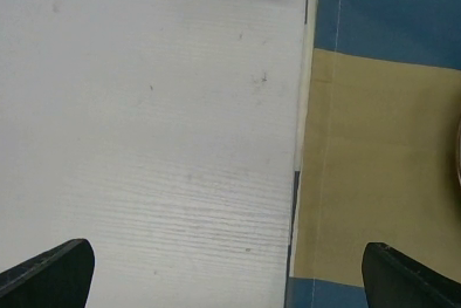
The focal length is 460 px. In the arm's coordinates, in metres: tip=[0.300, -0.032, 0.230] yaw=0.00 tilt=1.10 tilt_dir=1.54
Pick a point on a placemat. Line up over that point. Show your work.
Placemat: pixel (390, 109)
Going straight down, the gripper lands at: (221, 277)
Gap right in the picture ≈ 0.139 m
Gap up in the picture ≈ 0.140 m
Picture right, in the arm's axes = (cos(yaw), sin(yaw)) = (cos(0.00), sin(0.00)) = (1.000, 0.000)
Picture up, in the arm's axes = (-sin(yaw), cos(yaw)) = (0.000, 1.000)
Move = gap right * picture right + gap up * picture up = 0.139 * (1.000, 0.000) + 0.140 * (0.000, 1.000) = (0.139, 0.140) m
New position = tip + move = (0.300, -0.032) + (0.139, 0.140) = (0.439, 0.108) m
Distance to move = sqrt(0.139^2 + 0.140^2) = 0.197 m
Lined up before moving (within 0.02 m)? 0.197 >= 0.02, so no
